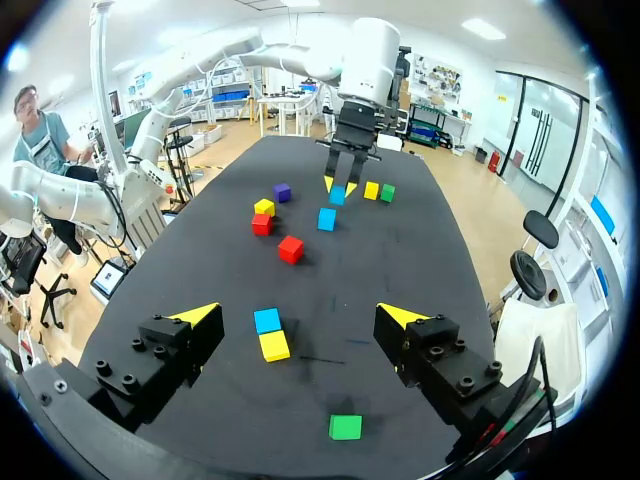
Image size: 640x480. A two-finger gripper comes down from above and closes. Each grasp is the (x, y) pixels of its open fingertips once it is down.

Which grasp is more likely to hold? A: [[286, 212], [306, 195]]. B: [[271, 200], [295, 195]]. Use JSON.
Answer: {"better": "B", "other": "misses"}

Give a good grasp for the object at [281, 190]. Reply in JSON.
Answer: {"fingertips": [[271, 199], [292, 193]]}

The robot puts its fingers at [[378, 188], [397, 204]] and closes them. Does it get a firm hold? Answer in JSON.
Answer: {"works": true}

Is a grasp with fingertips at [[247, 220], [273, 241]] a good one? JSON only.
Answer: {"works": true}

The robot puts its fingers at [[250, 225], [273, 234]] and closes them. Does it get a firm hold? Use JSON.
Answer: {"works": true}

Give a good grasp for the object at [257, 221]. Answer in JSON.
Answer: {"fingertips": [[250, 226], [276, 229]]}

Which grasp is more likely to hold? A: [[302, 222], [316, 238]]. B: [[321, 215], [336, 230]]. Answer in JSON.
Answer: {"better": "B", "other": "misses"}

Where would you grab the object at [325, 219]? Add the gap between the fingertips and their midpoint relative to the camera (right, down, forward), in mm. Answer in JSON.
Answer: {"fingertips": [[314, 220], [338, 224]], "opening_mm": 50, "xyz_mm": [39, -20, 417]}

